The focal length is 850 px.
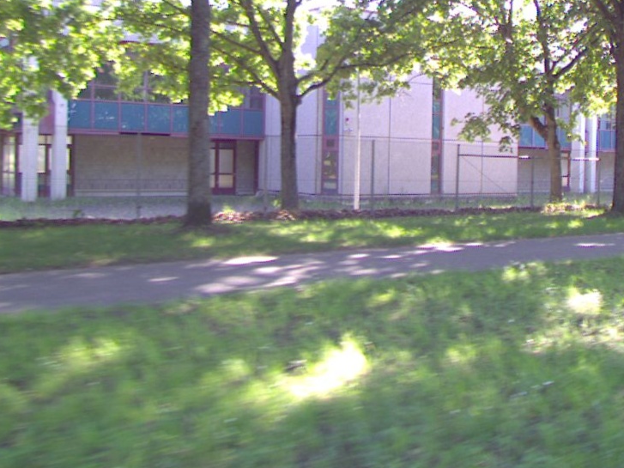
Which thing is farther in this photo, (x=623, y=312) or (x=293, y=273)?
(x=293, y=273)

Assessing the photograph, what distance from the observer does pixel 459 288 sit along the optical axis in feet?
28.5

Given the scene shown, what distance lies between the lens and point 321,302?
7.70m

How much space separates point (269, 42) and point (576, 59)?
10.2 m

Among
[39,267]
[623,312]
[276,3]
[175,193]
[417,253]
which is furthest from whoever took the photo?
[175,193]

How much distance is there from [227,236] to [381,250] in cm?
232

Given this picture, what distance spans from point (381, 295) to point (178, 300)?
195 cm

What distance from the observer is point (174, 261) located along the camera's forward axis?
34.0ft

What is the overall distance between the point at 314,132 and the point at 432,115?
578cm

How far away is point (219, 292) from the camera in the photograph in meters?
8.19

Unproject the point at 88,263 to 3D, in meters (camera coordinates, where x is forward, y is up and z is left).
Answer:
(10.09, -0.32, 2.58)

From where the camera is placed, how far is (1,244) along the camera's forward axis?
36.5ft

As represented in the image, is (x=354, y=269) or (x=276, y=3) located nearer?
(x=354, y=269)

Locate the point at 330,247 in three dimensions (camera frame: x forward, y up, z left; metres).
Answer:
(12.16, -0.18, -0.29)

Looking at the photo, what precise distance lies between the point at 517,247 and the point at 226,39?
31.4 ft

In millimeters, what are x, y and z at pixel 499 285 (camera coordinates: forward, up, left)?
(8980, -522, -1997)

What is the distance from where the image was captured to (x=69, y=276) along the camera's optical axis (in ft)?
30.2

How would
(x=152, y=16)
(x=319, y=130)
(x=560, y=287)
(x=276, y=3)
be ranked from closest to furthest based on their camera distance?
(x=560, y=287), (x=152, y=16), (x=276, y=3), (x=319, y=130)

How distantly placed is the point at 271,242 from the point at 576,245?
494cm

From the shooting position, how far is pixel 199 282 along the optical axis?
8.91 meters

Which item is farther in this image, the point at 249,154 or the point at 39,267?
the point at 249,154

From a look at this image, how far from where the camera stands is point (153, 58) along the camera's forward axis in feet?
67.5

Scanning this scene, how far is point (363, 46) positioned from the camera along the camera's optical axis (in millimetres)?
19687
